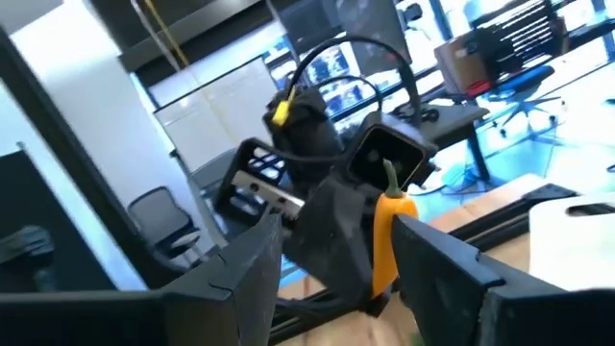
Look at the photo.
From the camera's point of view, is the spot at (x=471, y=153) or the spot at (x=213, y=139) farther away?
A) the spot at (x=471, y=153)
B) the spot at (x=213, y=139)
B
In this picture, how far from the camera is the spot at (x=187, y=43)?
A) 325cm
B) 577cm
A
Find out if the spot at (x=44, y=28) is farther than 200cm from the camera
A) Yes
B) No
A
